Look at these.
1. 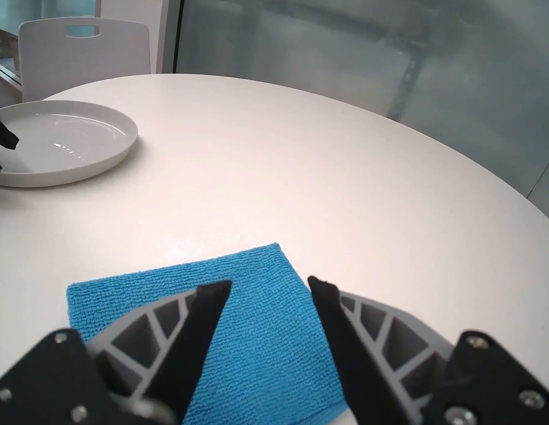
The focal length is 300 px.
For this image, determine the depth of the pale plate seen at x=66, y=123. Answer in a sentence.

From the lens, the pale plate seen at x=66, y=123 is about 32.7 cm away.

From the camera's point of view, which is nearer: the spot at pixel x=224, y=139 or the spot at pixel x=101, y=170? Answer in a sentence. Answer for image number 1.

Between the spot at pixel x=224, y=139 and the spot at pixel x=101, y=170, the one more in the foreground is the spot at pixel x=101, y=170.

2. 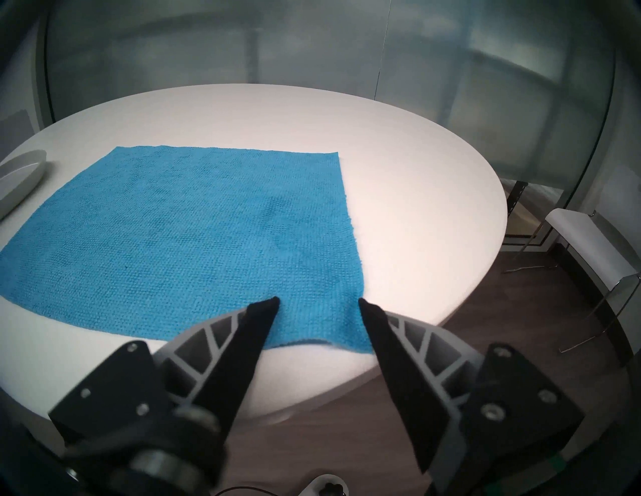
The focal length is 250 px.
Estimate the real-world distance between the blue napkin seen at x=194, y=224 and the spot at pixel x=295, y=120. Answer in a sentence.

The real-world distance between the blue napkin seen at x=194, y=224 and the spot at pixel x=295, y=120 is approximately 30.5 cm.

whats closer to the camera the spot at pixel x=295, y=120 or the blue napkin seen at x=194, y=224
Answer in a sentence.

Of the blue napkin seen at x=194, y=224 and the spot at pixel x=295, y=120, the one nearer the lens is the blue napkin seen at x=194, y=224.

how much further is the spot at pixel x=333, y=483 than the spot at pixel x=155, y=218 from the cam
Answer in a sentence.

Depth-wise, the spot at pixel x=333, y=483 exceeds the spot at pixel x=155, y=218 by 32.9 cm.

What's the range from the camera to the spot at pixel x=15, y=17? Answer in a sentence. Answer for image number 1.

Along the camera's viewing axis, the spot at pixel x=15, y=17 is 188.7 cm out.

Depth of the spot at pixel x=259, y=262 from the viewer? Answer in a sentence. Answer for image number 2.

The distance between the lens and the spot at pixel x=259, y=262 is 14.2 cm.

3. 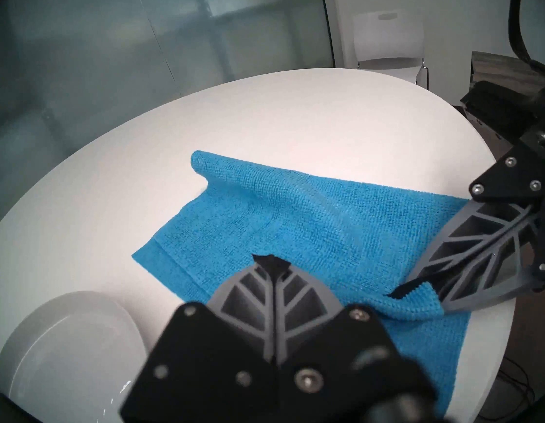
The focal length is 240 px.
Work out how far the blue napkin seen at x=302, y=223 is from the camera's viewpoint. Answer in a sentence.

The blue napkin seen at x=302, y=223 sits 16.9 cm from the camera.

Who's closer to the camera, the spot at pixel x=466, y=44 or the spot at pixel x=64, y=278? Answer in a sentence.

Out of the spot at pixel x=466, y=44 and the spot at pixel x=64, y=278, closest to the camera is the spot at pixel x=64, y=278.

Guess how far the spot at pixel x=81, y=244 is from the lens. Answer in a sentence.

The camera's distance to the spot at pixel x=81, y=244 comes out to 23.8 cm.

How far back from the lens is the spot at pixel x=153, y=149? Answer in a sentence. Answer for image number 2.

The spot at pixel x=153, y=149 is at a depth of 26.6 cm.

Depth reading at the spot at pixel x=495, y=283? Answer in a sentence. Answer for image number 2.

The distance from the camera to the spot at pixel x=495, y=283 is 117.2 cm.

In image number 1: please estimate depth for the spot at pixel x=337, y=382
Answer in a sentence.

Along the camera's viewing axis, the spot at pixel x=337, y=382 is 15.2 cm out.

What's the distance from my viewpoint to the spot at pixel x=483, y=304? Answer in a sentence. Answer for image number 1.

Along the camera's viewing axis, the spot at pixel x=483, y=304 is 25.2 cm out.

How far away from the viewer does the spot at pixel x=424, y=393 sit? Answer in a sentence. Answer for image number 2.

Measured from the camera, the spot at pixel x=424, y=393 is 6.1 cm away.

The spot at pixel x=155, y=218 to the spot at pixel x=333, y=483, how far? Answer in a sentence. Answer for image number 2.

Going straight from the spot at pixel x=155, y=218 to the spot at pixel x=333, y=483 covers 70.8 cm.

